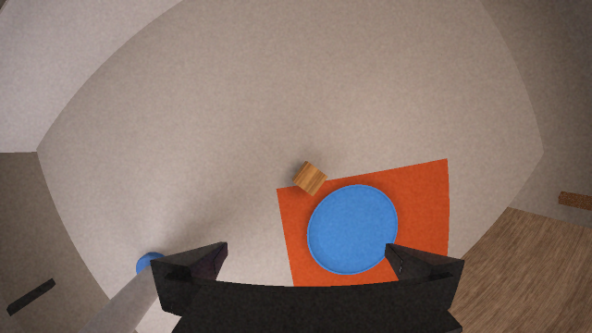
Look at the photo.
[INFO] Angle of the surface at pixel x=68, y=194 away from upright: 90 deg
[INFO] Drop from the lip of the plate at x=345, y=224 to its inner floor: 0.3 in
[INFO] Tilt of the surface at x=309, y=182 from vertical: 90 deg
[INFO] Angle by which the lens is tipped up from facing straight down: 5 deg
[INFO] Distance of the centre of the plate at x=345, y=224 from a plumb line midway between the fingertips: 4.8 in
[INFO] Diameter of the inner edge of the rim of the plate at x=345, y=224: 6.1 in
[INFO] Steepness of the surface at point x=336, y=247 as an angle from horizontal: 0 deg
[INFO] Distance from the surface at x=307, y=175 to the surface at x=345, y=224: 4.5 in
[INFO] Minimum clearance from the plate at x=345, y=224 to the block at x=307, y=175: 0.8 in
